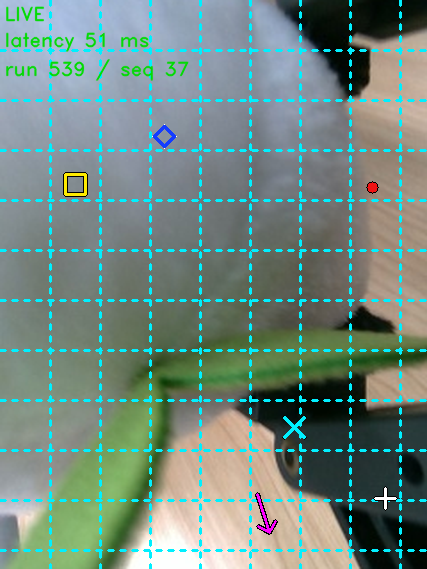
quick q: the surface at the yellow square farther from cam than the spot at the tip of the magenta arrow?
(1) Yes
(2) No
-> (2) No
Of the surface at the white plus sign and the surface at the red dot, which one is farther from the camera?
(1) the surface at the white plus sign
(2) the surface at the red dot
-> (2) the surface at the red dot
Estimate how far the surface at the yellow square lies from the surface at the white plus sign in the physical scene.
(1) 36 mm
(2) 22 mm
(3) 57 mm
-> (3) 57 mm
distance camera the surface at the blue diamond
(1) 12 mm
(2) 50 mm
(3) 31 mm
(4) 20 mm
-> (2) 50 mm
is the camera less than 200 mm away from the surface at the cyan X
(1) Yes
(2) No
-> (1) Yes
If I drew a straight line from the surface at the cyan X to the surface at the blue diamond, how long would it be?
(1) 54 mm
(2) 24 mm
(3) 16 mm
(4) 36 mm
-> (1) 54 mm
